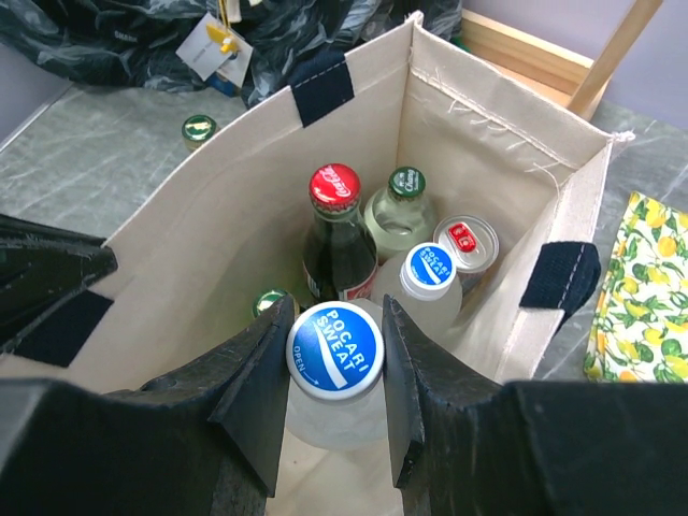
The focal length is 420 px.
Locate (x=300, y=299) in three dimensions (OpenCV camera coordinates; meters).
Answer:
(-0.044, 0.037, 0.357)

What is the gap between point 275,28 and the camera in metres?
0.50

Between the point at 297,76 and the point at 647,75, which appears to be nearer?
the point at 297,76

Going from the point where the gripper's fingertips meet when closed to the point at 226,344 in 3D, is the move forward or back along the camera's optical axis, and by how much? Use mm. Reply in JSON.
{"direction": "back", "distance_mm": 50}

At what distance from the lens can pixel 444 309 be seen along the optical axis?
0.887 ft

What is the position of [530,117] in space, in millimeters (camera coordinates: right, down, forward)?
(102, -79, 240)

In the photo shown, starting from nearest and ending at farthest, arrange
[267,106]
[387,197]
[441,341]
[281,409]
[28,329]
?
[281,409], [28,329], [267,106], [441,341], [387,197]

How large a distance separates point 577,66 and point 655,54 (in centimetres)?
8.1

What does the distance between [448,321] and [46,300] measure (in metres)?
0.22

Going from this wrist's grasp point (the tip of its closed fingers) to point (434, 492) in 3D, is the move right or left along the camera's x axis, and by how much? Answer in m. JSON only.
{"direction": "right", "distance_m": 0.018}

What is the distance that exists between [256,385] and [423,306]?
18.7cm

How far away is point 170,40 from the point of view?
1.725ft

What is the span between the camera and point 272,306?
132 millimetres

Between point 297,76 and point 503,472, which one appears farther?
point 297,76

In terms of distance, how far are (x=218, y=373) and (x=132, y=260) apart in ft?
0.53

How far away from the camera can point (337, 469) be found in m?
0.36

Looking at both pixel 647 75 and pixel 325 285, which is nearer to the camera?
pixel 325 285

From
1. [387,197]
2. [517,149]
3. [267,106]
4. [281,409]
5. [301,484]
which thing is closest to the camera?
[281,409]

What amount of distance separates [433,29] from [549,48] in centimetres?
15.1

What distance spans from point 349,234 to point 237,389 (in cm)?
19.0

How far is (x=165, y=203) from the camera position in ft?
0.72

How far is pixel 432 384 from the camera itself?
7.5 centimetres

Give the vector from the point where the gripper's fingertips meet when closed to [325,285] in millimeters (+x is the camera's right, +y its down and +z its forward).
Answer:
(-14, 3, 161)

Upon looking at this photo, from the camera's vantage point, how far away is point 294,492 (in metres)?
0.37

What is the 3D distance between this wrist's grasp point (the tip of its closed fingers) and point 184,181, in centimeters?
12.5

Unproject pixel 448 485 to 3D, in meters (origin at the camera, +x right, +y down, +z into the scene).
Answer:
(0.013, 0.031, 0.057)

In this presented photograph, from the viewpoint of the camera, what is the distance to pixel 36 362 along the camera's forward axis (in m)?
0.19
